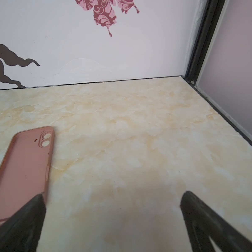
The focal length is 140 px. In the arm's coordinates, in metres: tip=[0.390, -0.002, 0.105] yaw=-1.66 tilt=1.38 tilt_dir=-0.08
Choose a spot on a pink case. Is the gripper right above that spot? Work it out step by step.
Pink case: at (24, 174)
Going straight down, the gripper lands at: (115, 244)
Gap right in the image ~ -0.137 m
Gap up in the image ~ 0.079 m
Image right, in the arm's axes = (cos(yaw), sin(yaw)) = (cos(-1.66), sin(-1.66)) = (-0.089, -0.996)
Image up, in the arm's axes = (-sin(yaw), cos(yaw)) = (0.996, -0.089)
Move = gap right * image right + gap up * image up = -0.137 * (-0.089, -0.996) + 0.079 * (0.996, -0.089) = (0.091, 0.129) m
Goal = tip + move = (0.390, -0.002) + (0.091, 0.129) = (0.481, 0.127) m
Distance to move = sqrt(0.091**2 + 0.129**2) = 0.158 m
Lined up (within 0.02 m)? 0.158 >= 0.02, so no
